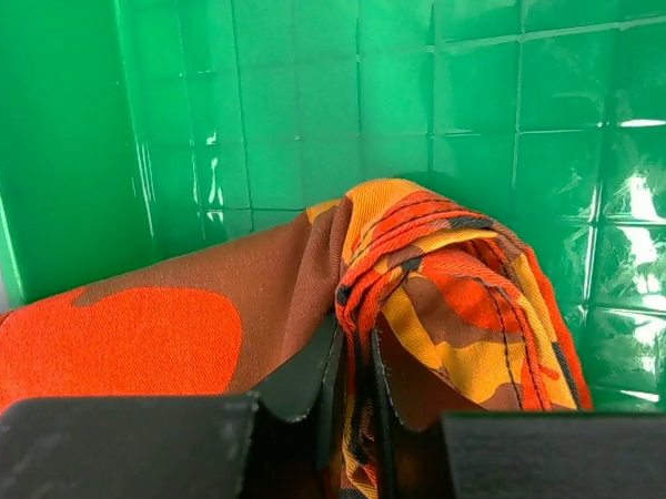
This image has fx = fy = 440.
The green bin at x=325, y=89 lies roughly 3 inches from the fingertips.
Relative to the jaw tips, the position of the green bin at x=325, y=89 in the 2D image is higher.
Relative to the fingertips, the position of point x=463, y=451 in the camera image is lower.
